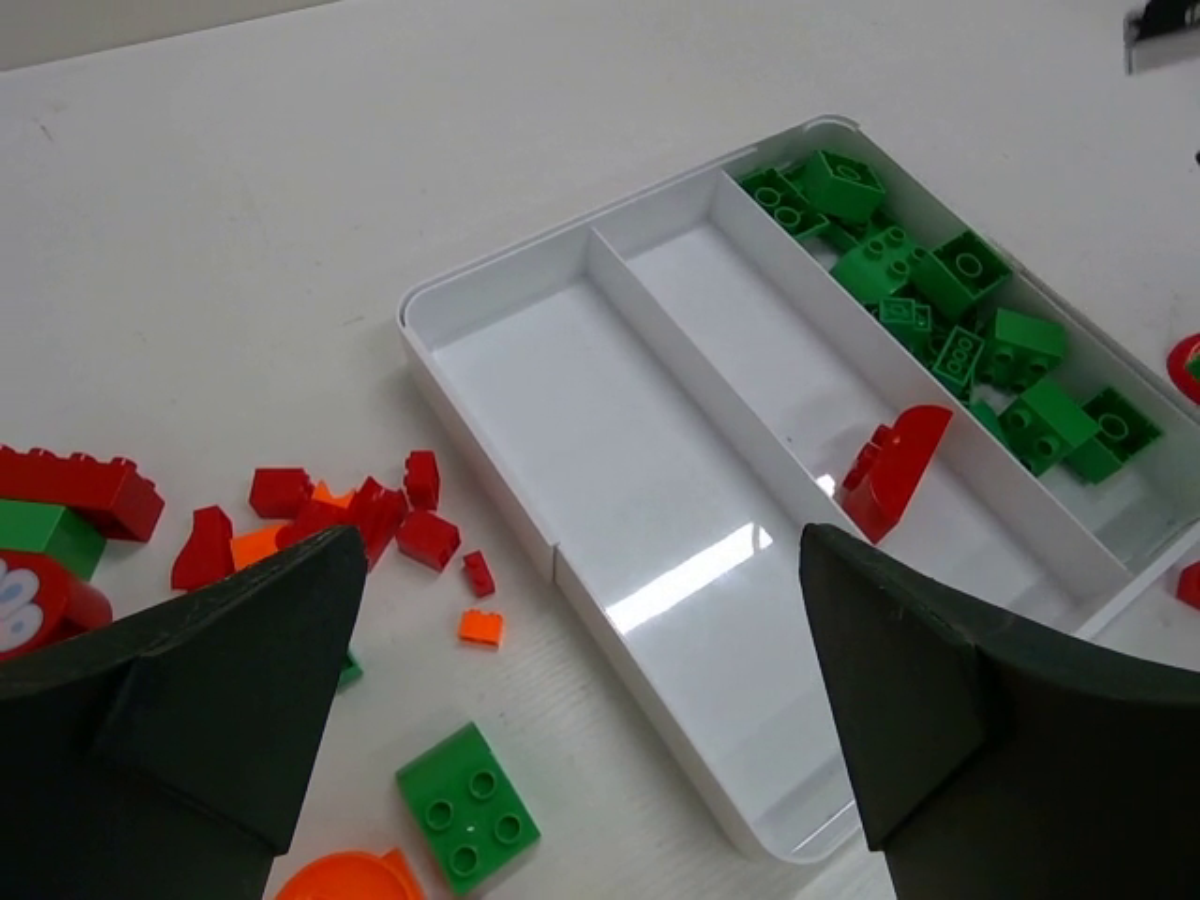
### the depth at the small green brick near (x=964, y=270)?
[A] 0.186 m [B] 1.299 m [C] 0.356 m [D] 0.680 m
C

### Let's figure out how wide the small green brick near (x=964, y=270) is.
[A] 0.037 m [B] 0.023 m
A

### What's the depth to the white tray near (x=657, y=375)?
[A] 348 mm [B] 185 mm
A

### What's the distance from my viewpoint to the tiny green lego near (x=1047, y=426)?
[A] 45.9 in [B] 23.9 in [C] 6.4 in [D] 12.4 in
D

